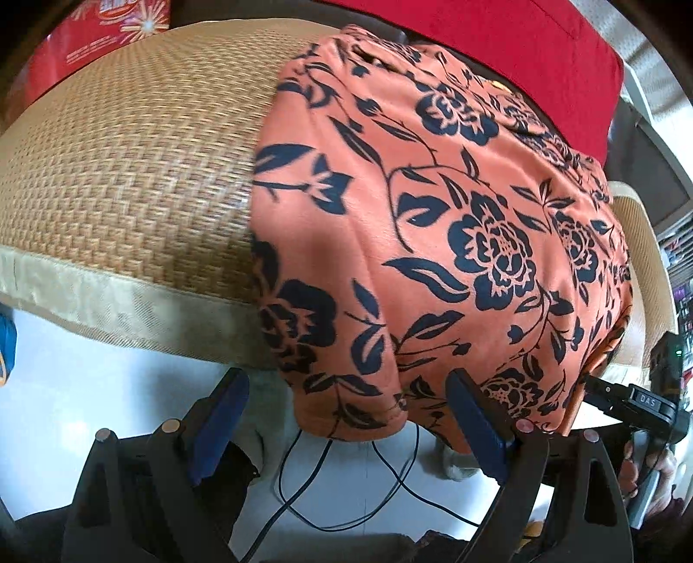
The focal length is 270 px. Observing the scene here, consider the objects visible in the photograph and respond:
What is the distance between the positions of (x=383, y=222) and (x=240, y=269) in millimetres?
85

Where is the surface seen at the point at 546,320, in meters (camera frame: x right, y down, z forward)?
(0.176, 0.022, 0.184)

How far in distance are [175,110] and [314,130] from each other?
96 millimetres

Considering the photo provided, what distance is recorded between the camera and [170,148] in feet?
0.372

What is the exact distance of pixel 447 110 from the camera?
179 mm

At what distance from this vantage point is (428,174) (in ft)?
0.517

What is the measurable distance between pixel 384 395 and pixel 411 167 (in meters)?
0.145

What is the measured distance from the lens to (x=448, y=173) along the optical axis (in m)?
0.166

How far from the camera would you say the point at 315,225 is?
0.127 m

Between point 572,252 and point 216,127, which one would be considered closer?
point 216,127

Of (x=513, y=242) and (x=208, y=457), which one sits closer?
(x=208, y=457)

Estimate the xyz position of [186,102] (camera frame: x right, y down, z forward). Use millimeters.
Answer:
(-104, -125, 116)

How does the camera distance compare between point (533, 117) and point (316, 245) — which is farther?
point (533, 117)

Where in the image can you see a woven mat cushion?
[129, 164]

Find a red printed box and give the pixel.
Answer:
(100, 39)

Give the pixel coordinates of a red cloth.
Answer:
(497, 52)

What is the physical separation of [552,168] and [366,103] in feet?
0.590

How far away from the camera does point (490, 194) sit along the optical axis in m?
0.178

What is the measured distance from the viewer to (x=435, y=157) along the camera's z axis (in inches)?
6.61

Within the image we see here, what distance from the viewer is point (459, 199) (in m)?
0.161
